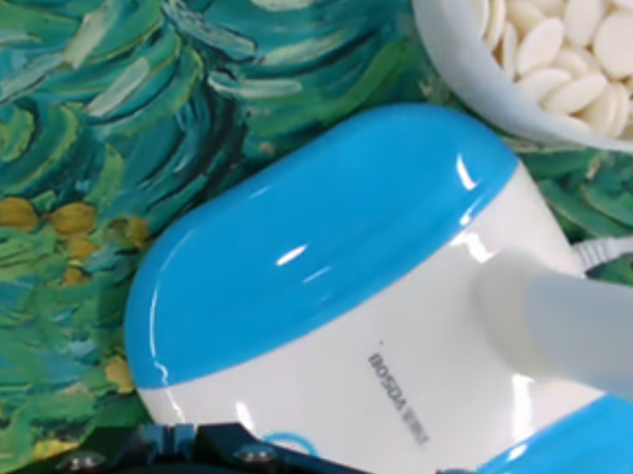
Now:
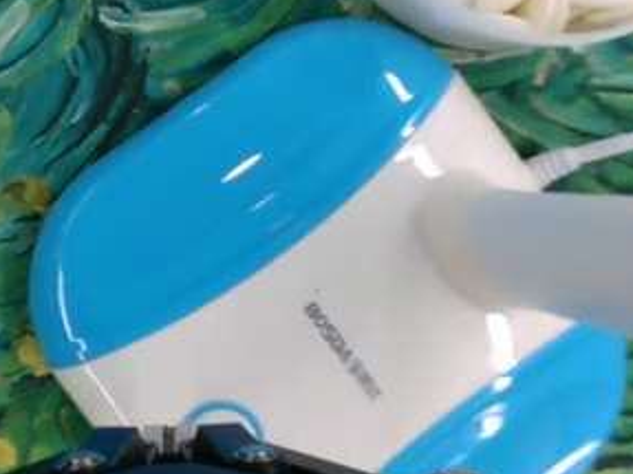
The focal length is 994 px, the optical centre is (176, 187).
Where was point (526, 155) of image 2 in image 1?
[573, 240]
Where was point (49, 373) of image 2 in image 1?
[133, 391]
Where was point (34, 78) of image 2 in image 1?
[147, 128]
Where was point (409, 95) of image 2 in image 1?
[473, 184]
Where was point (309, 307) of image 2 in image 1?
[373, 357]
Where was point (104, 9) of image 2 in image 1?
[213, 74]
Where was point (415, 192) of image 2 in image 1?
[474, 268]
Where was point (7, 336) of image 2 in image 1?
[98, 354]
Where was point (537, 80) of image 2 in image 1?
[588, 173]
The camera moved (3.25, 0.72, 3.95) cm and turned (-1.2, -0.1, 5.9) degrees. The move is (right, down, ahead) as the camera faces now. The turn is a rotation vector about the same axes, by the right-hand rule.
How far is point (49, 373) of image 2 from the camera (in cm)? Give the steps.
Match in image 1: (133, 391)
Lens distortion: small
Without the rotation = (133, 391) rotated by (1.2, 0.1, -5.9) degrees = (155, 373)
Parallax in x = 155 - 49 = 106 px
Pixels from centre = 155 - 176 = -21 px
Depth = (focal length × move right - pixels from centre × move ahead) / parallax = (994 × 3.25 - (-21) × 3.95) / 106 = (3230.5 - (-82.95)) / 106 = 3313.45 / 106 = 31.3 cm
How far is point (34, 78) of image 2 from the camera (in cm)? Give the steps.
Match in image 1: (147, 128)
Lens distortion: small
Without the rotation = (147, 128) rotated by (1.2, 0.1, -5.9) degrees = (142, 110)
Parallax in x = 142 - 34 = 108 px
Pixels from centre = 142 - 176 = -34 px
Depth = (focal length × move right - pixels from centre × move ahead) / parallax = (994 × 3.25 - (-34) × 3.95) / 108 = (3230.5 - (-134.3)) / 108 = 3364.8 / 108 = 31.2 cm
